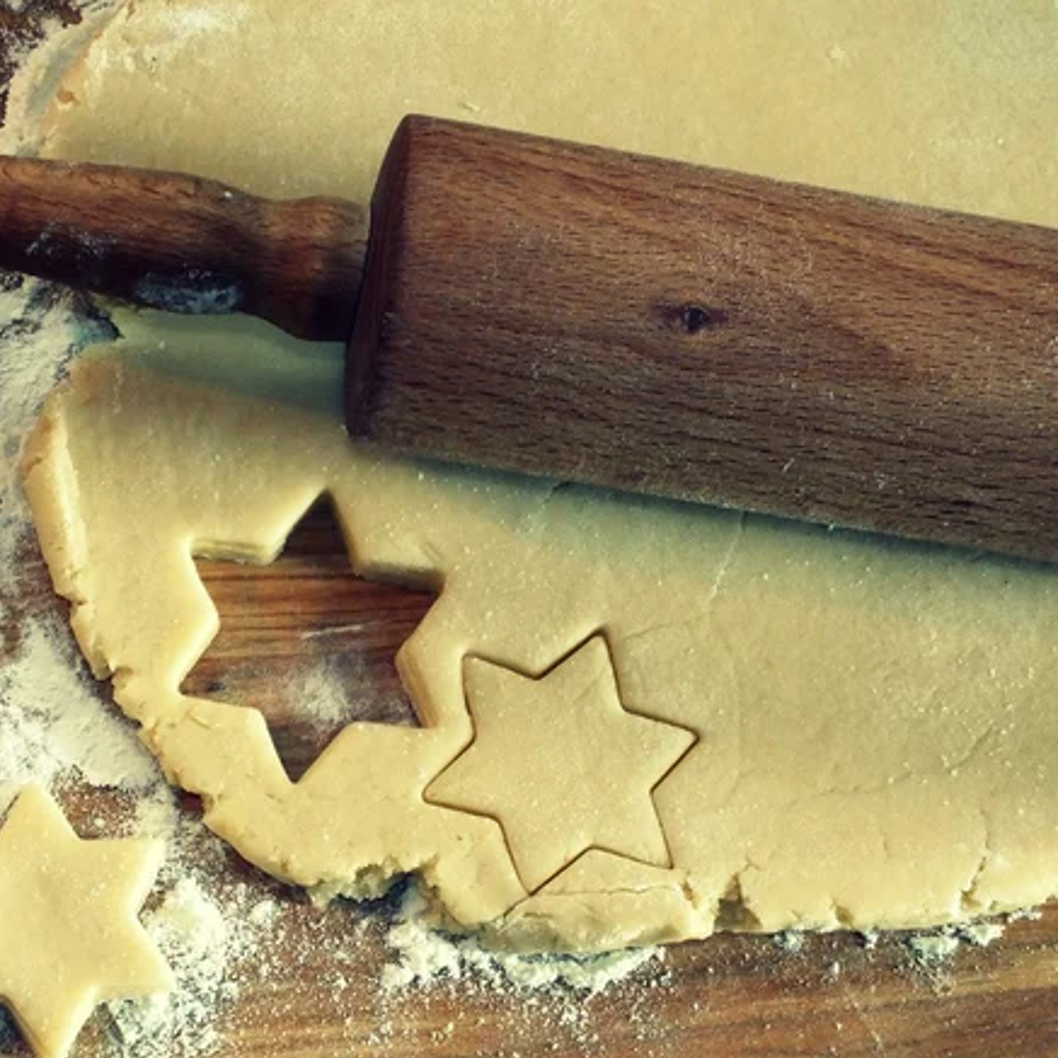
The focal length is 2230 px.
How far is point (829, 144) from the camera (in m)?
0.480
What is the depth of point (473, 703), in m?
0.454
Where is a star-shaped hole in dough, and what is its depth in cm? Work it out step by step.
Location: (308, 640)
Opposite edges: (294, 780), (323, 497)
Span in the image = √((323 − 294)² + (780 − 497)²) = 284 px
Actual span ≈ 6.0 cm
Distance from the camera = focal length × actual span / span in the image = 2230 × 6.0 / 284 = 47.1 cm
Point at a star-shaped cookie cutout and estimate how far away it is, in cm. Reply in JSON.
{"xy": [42, 923], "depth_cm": 44.4}
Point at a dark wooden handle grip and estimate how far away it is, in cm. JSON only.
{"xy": [119, 231], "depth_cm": 43.2}
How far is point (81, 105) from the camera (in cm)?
47.3
